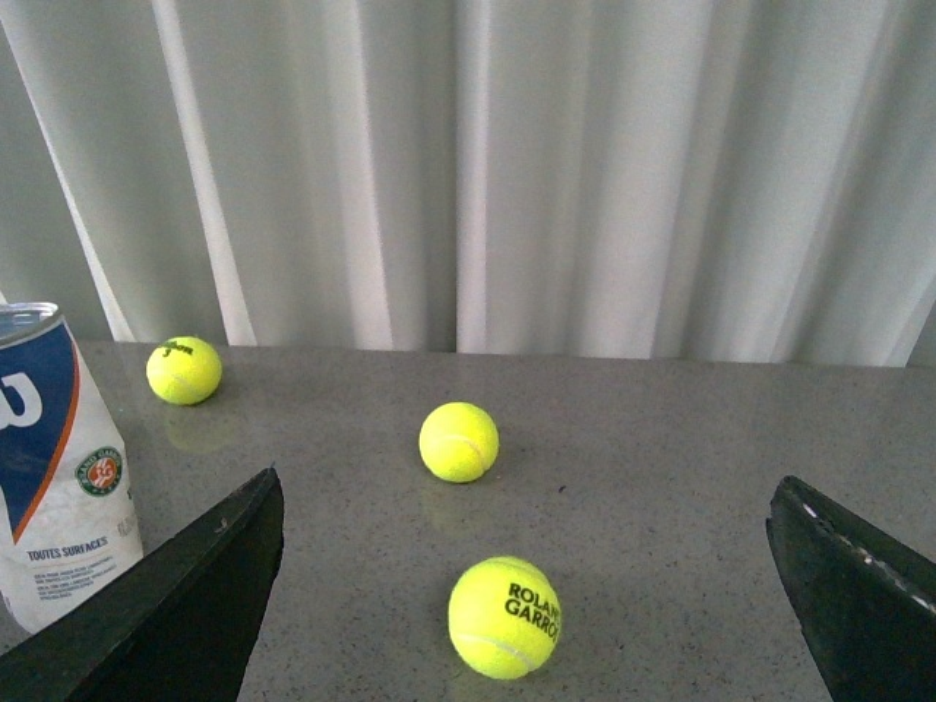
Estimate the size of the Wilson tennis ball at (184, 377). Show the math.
Actual size ≈ 6.9 cm
Opposite edges: (184, 337), (184, 404)
Size in pixels = 404 - 337 = 67 px
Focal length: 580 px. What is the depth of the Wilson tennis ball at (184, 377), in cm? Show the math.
Distance = focal length × actual size / size in pixels = 580 × 6.9 / 67 = 59.7 cm
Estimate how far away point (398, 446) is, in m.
0.555
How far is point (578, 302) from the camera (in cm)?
69.6
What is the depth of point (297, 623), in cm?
38.8
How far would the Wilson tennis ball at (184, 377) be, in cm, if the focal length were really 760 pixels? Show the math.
Distance = focal length × actual size / size in pixels = 760 × 6.9 / 67 = 78.3 cm
